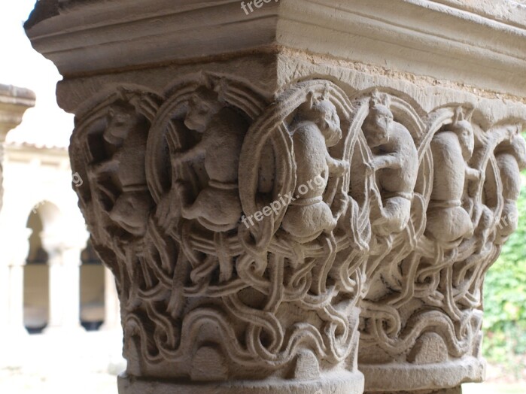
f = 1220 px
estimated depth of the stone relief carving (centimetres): 107.2
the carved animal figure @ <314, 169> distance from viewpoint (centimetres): 106.8
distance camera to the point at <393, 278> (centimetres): 125.5
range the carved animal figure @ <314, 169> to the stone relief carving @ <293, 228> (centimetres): 5.5
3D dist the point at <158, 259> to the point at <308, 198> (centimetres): 16.8
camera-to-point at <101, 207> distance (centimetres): 117.6
